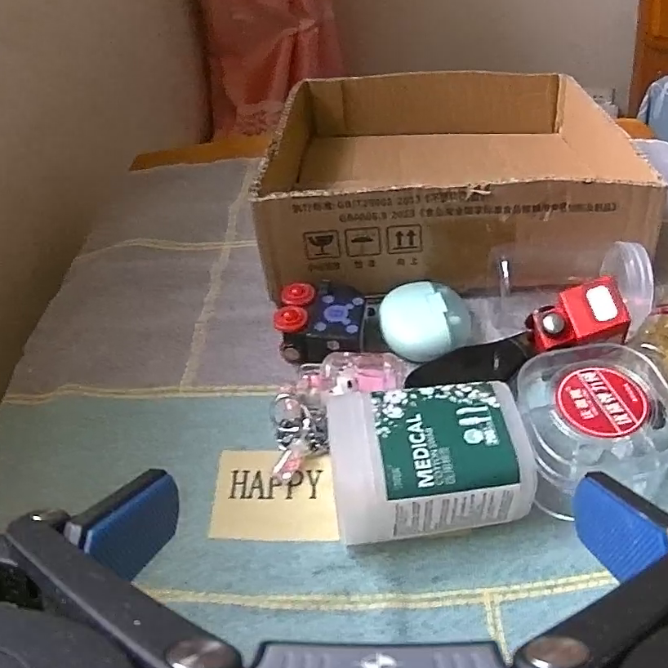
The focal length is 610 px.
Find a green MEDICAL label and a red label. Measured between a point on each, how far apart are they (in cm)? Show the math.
Green MEDICAL label: at (446, 441), depth ~ 24.3 cm
Red label: at (599, 401), depth ~ 25.7 cm
Difference across the image ~ 7.2 cm
Depth difference = 25.7 - 24.3 = 1.4 cm
Distance = sqrt(difference across the image**2 + depth difference**2) = sqrt(7.2**2 + 1.4**2) = 7.3 cm
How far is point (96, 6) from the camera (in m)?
0.58
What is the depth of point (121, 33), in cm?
65.5
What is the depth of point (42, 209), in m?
0.49
